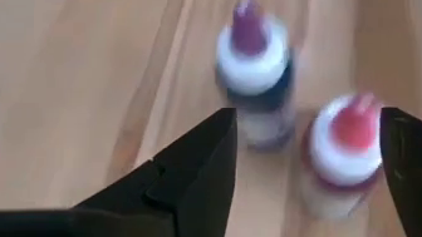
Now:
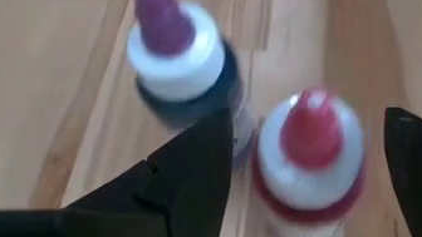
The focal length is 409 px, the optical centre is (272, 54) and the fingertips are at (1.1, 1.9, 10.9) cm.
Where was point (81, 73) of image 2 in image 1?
[145, 62]
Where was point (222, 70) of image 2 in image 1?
[284, 72]
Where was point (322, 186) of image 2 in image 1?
[356, 165]
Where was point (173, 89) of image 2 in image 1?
[250, 86]
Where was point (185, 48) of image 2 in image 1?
[262, 53]
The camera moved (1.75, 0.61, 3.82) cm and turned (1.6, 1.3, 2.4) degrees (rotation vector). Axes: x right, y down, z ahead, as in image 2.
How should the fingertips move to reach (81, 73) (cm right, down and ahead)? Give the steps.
Match in image 1: (145, 62)
Lens distortion: small
With the camera's turn undone = (145, 62) rotated by (-1.6, -1.3, -2.4) degrees = (135, 79)
Shift in x = 135 - 81 = 54 px
Pixels from centre = 135 - 272 = -137 px
Depth = (focal length · move right - pixels from centre · move ahead) / shift = (409 · 1.75 - (-137) · 3.82) / 54 = (715.75 - (-523.34)) / 54 = 1239.09 / 54 = 22.9 cm
Right of the camera = (x - centre x) · depth / focal length = (81 - 272) · 22.9 / 409 = -10.7 cm
Down from the camera = (y - centre y) · depth / focal length = (73 - 54) · 22.9 / 409 = 1.1 cm
Offset = (right, down, depth) - fingertips = (-10.7, 1.1, 22.9) - (1.1, 1.9, 10.9) = (-11.8, -0.8, 12.0) cm
Between the fingers? no
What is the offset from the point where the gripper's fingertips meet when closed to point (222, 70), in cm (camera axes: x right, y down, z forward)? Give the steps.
Match in image 1: (284, 72)
Lens distortion: small
With the camera's turn undone = (284, 72) rotated by (-1.6, -1.3, -2.4) degrees = (276, 83)
Shift in x = 276 - 222 = 54 px
Pixels from centre = 276 - 272 = 4 px
Depth = (focal length · move right - pixels from centre · move ahead) / shift = (409 · 1.75 - 4 · 3.82) / 54 = (715.75 - 15.28) / 54 = 700.47 / 54 = 13.0 cm
Right of the camera = (x - centre x) · depth / focal length = (222 - 272) · 13.0 / 409 = -1.6 cm
Down from the camera = (y - centre y) · depth / focal length = (70 - 54) · 13.0 / 409 = 0.5 cm
Offset = (right, down, depth) - fingertips = (-1.6, 0.5, 13.0) - (1.1, 1.9, 10.9) = (-2.7, -1.4, 2.1) cm
Between the fingers? no
